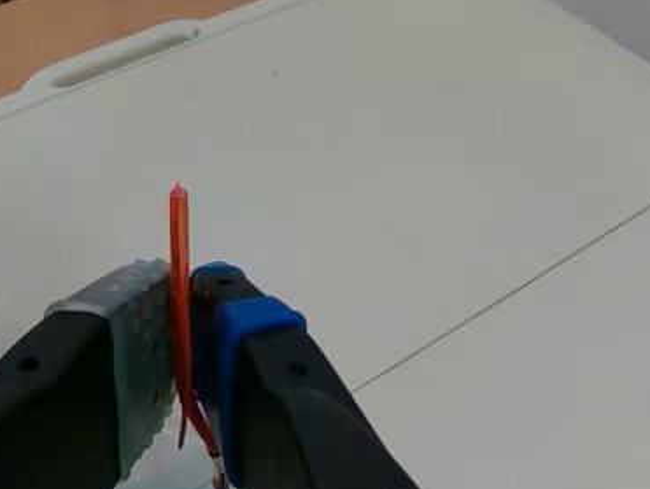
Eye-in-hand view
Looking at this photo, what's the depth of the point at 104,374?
9.6 centimetres.

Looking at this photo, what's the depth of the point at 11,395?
7.7 centimetres.

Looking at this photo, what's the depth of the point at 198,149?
38.5 centimetres.

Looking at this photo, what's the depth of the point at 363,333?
32.2 centimetres.

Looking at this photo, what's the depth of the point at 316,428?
7.6 centimetres.

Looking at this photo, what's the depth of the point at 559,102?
42.9 centimetres.

